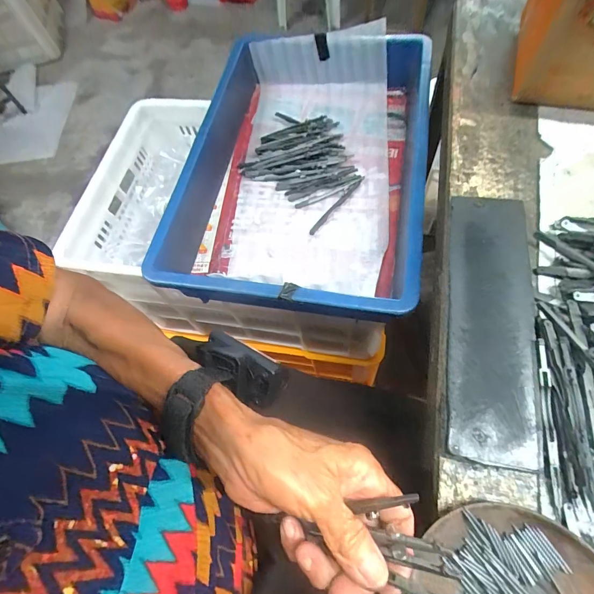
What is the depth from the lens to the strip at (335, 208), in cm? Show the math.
Edges: (363, 176), (310, 235)
Physical size across the view ≈ 10.6 cm
Size in the image = √((363 - 310)² + (235 - 176)²) = 79 px
Focal length ≈ 350 px
Depth = focal length × physical size / size in the image = 350 × 10.6 / 79 = 47.0 cm
